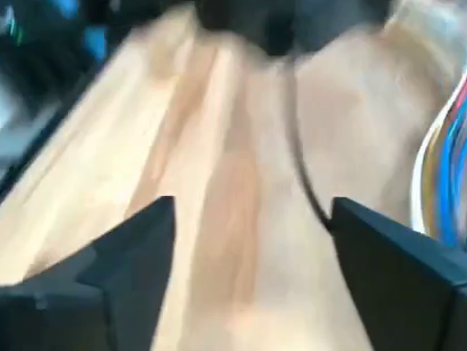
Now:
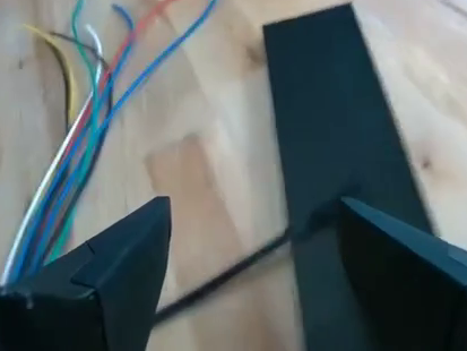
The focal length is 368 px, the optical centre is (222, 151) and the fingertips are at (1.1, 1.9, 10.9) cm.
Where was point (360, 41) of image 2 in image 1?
out of view
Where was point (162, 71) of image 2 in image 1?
out of view
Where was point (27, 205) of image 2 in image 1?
[415, 139]
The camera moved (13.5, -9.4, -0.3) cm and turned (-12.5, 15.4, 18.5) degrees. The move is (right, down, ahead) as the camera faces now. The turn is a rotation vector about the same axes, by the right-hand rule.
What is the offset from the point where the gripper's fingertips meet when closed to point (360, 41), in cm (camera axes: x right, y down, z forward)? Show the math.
Match in image 1: out of view, so can't triangulate
Depth ~ 19.1 cm
Right of the camera = (x - centre x) * depth / focal length = (360 - 222) * 19.1 / 368 = 7.2 cm
Down from the camera = (y - centre y) * depth / focal length = (41 - 151) * 19.1 / 368 = -5.7 cm
Offset = (right, down, depth) - fingertips = (7.2, -5.7, 19.1) - (1.1, 1.9, 10.9) = (6.1, -7.6, 8.2) cm
Between the fingers? no
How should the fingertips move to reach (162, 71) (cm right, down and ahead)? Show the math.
Match in image 1: out of view, so can't triangulate
Depth ~ 22.6 cm
Right of the camera = (x - centre x) * depth / focal length = (162 - 222) * 22.6 / 368 = -3.7 cm
Down from the camera = (y - centre y) * depth / focal length = (71 - 151) * 22.6 / 368 = -4.9 cm
Offset = (right, down, depth) - fingertips = (-3.7, -4.9, 22.6) - (1.1, 1.9, 10.9) = (-4.8, -6.8, 11.7) cm
Between the fingers? no
